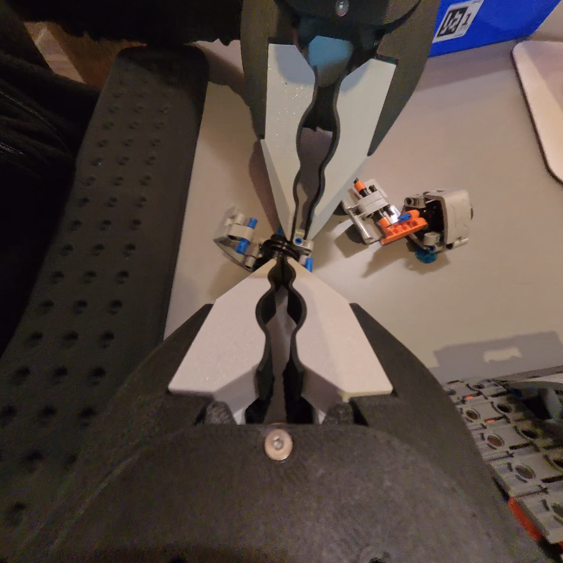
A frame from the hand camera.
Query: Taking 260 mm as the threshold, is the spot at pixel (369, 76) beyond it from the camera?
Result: No
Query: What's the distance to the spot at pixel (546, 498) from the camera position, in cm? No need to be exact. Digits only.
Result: 8
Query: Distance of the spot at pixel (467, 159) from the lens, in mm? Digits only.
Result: 227
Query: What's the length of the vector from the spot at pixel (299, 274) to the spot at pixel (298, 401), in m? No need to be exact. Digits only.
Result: 0.09
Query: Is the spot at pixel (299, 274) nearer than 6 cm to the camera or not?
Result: No
